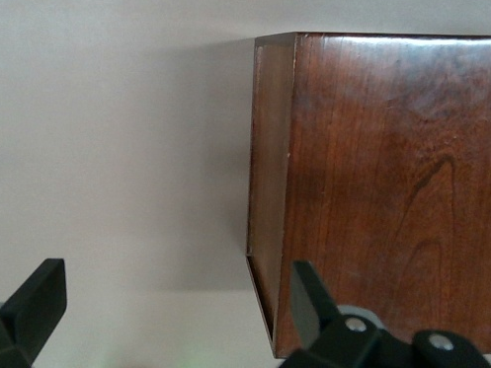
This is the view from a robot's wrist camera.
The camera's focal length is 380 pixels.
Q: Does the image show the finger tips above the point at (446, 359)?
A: yes
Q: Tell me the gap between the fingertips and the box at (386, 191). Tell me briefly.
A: roughly 0.286 meters
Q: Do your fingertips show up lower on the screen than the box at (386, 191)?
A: yes
